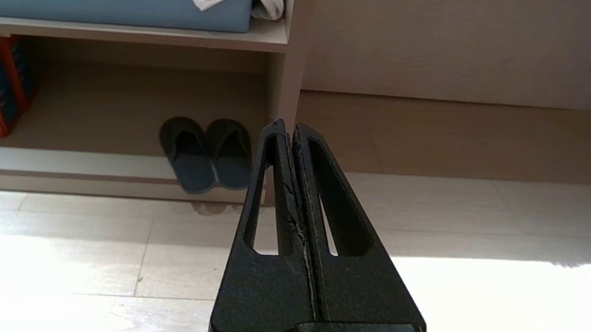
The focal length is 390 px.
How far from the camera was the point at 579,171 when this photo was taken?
127.8cm

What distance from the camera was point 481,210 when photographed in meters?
1.10

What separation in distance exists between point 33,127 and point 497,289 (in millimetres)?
1174

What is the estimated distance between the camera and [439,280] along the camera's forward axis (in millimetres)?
916

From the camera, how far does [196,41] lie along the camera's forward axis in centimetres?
67.5

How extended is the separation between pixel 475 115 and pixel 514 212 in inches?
16.95

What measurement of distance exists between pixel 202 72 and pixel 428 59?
0.75 meters

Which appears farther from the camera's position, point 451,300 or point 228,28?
point 451,300

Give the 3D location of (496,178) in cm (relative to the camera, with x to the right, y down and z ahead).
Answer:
(57.6, 3.3, 119.5)

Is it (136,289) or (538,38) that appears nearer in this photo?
(136,289)

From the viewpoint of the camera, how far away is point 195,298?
0.78 meters

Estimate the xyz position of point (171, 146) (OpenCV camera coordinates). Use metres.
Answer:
(-0.302, -0.050, 0.932)

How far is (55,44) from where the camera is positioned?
1.13 m

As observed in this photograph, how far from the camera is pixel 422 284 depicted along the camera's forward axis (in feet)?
2.95

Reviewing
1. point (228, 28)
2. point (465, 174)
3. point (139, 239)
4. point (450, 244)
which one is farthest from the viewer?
point (465, 174)

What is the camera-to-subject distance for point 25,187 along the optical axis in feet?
2.89

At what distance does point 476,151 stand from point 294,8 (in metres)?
0.86

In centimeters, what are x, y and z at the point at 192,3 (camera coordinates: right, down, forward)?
(-18.0, -28.3, 65.5)

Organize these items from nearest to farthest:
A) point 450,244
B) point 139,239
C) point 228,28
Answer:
point 228,28 < point 139,239 < point 450,244

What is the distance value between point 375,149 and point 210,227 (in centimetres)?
56.0

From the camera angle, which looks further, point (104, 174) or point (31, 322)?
point (104, 174)

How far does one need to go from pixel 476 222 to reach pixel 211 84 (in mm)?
831

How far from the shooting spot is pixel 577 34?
1336 millimetres
